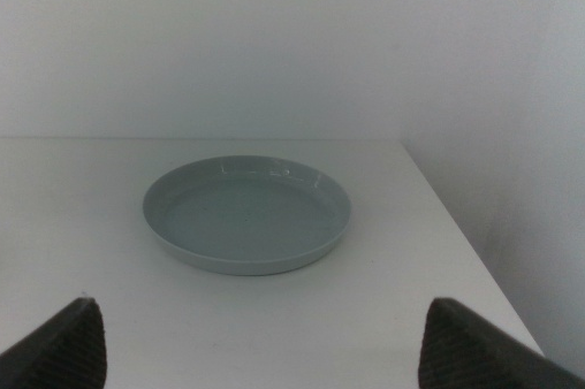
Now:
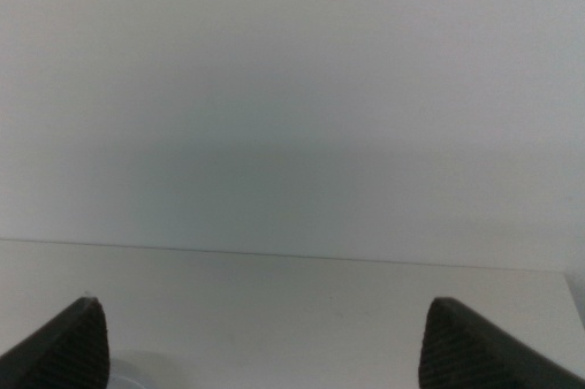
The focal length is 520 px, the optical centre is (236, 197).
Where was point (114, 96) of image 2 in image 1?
out of view
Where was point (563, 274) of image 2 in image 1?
[400, 138]
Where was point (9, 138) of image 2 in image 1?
out of view
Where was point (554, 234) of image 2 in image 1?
[388, 88]
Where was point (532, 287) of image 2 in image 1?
[373, 146]
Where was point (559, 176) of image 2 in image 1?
[387, 19]
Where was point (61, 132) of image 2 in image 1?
out of view
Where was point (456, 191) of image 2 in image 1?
[295, 40]
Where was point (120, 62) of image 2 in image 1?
out of view
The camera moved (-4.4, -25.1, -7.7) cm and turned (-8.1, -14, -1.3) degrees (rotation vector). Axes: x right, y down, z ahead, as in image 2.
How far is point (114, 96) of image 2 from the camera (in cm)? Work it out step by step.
Match in image 1: out of view, so can't triangulate
Depth by eye ≈ 62.4 cm
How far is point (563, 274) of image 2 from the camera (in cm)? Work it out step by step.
Match in image 1: (400, 138)
Lens distortion: small
Without the rotation = (400, 138) rotated by (8.1, 14, 1.3) degrees = (565, 55)
Disparity in y = 55 − 274 = -219 px
Pixels from centre = 55 − 197 = -142 px
Depth = (focal length × move down − pixels from centre × move ahead) ÷ disparity = (520 × (-25.1) − (-142) × (-7.7)) ÷ (-219) = (-13052 − 1093.4) ÷ (-219) = -14145.4 ÷ (-219) = 64.6 cm
